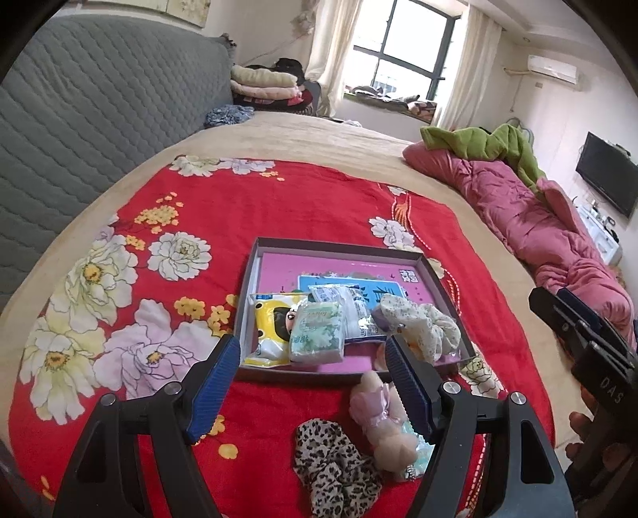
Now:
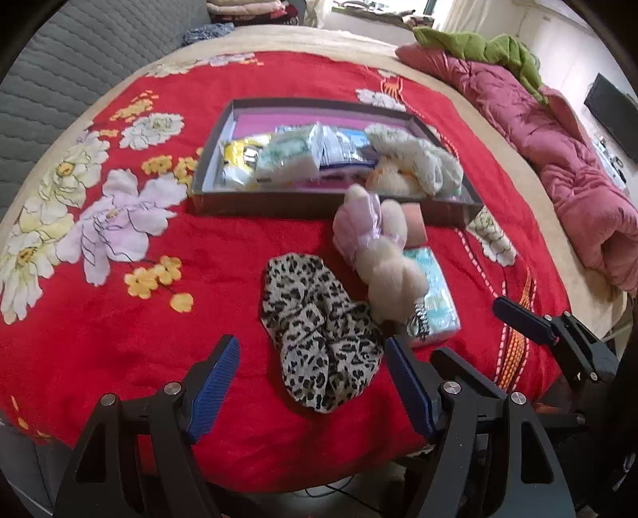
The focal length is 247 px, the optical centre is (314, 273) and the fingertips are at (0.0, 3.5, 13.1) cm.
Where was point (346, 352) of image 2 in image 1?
[356, 493]
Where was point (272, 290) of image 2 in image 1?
[303, 451]
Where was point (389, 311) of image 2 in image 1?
[389, 467]
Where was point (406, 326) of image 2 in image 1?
[400, 473]
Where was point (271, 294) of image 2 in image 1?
[302, 454]
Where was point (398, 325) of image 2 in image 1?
[394, 473]
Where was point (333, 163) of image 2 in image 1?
[352, 338]
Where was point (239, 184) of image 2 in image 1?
[273, 356]
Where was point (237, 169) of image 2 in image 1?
[271, 342]
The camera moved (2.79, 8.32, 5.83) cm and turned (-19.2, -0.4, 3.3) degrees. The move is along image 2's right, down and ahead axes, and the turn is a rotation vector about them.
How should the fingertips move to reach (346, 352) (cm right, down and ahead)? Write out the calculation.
Match in image 1: (356, 493)
Lens distortion: too large to triangulate
Depth by eye ~ 14.6 cm
Right of the camera ~ 1.9 cm
Down from the camera ~ 4.9 cm
From the fingertips = (right, down, depth) - fingertips = (1.9, 4.9, 14.6) - (0.0, 3.5, 13.1) = (1.9, 1.4, 1.5) cm
Between the fingers? maybe
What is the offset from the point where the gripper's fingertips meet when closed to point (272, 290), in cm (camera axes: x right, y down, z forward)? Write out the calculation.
Match in image 1: (303, 451)
Lens distortion: too large to triangulate
Depth by eye ~ 17.0 cm
Right of the camera = (x - centre x) * depth / focal length = (272 - 314) * 17.0 / 247 = -2.9 cm
Down from the camera = (y - centre y) * depth / focal length = (290 - 273) * 17.0 / 247 = 1.2 cm
From the fingertips = (right, down, depth) - fingertips = (-2.9, 1.2, 17.0) - (0.0, 3.5, 13.1) = (-2.9, -2.3, 3.9) cm
Between the fingers? no
